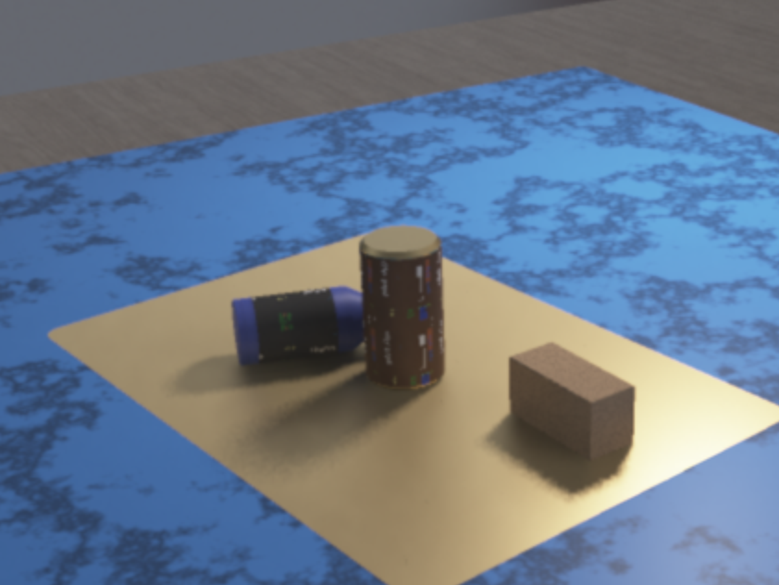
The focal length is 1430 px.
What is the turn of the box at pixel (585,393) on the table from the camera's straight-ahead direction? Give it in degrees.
32
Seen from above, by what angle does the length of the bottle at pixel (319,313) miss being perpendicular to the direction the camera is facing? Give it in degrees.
12
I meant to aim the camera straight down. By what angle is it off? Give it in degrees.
66
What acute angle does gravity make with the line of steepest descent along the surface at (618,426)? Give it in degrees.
0
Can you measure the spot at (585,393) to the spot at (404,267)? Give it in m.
0.18
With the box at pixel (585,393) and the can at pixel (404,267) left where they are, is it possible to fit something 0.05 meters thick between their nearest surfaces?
yes
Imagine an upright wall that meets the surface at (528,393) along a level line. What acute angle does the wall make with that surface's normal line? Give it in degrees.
90
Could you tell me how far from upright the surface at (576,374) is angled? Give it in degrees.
90
